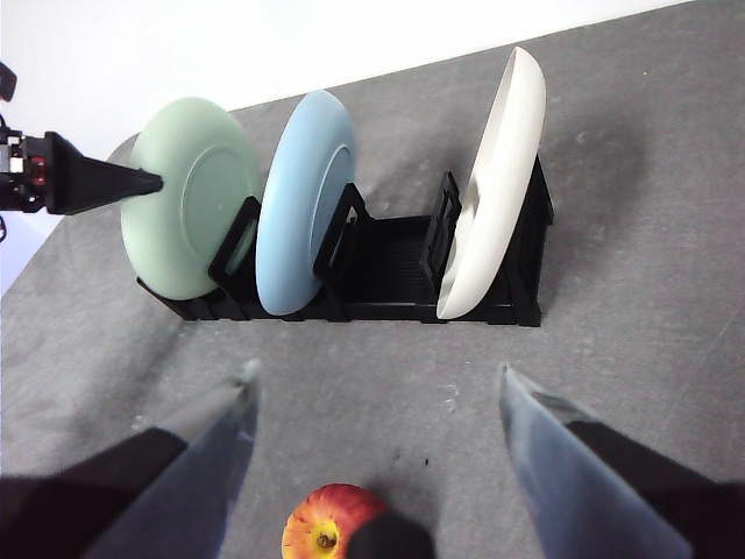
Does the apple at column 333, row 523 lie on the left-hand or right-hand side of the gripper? Hmm, left.
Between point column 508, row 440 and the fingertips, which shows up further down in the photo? In the photo, point column 508, row 440 appears further down.
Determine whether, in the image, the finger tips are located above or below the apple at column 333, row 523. The finger tips appear above the apple at column 333, row 523 in the image.
